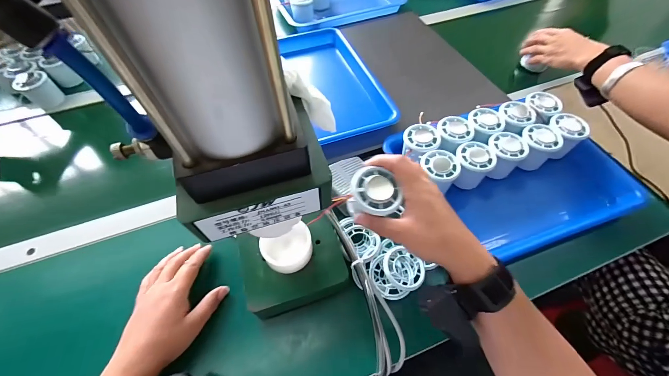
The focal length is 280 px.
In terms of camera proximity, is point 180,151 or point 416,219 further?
point 416,219

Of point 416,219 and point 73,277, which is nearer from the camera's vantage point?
point 416,219

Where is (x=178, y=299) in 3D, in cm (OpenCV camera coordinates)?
(-17.7, 12.7, 32.3)

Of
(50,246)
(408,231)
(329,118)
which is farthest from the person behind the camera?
(50,246)

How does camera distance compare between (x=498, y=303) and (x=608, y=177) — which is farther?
(x=608, y=177)

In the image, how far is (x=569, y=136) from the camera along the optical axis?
455mm

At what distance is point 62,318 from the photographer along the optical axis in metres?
0.414

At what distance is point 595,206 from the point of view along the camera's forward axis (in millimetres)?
456

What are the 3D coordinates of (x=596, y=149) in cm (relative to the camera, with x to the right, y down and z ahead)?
(44.0, -6.5, 47.8)

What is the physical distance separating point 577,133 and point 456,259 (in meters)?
0.360

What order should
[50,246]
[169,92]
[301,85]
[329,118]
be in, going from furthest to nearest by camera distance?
[50,246] → [329,118] → [301,85] → [169,92]

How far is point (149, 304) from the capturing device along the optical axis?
32.5 centimetres

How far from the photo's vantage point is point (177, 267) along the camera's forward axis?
14.14 inches

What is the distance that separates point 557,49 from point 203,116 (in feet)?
2.251

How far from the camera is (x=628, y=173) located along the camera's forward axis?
46.7 cm

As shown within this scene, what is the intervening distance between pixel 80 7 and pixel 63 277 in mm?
512

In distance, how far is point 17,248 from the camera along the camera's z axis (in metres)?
0.403

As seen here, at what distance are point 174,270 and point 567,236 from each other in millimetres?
548

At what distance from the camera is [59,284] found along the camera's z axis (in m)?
0.424

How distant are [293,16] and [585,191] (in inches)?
29.17

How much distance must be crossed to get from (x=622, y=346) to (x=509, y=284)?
585mm

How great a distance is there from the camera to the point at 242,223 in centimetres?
18.2

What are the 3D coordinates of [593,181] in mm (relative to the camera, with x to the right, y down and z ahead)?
(433, -11, 474)
